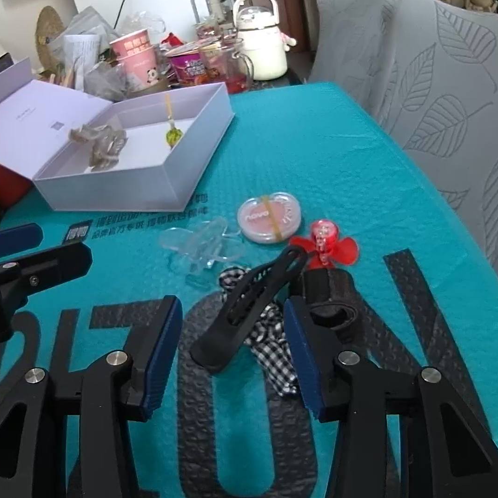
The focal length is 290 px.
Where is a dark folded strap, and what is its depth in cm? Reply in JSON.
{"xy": [332, 290], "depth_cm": 15.3}
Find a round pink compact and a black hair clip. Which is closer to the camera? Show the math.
Round pink compact: pixel (270, 217), depth ≈ 24.1 cm
Black hair clip: pixel (252, 305), depth ≈ 16.2 cm
Compare the depths: 16.2 < 24.1
Answer: black hair clip
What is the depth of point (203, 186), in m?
0.314
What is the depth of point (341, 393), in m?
0.065
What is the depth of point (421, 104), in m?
0.354
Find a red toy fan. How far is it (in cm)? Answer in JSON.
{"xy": [325, 246], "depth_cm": 19.4}
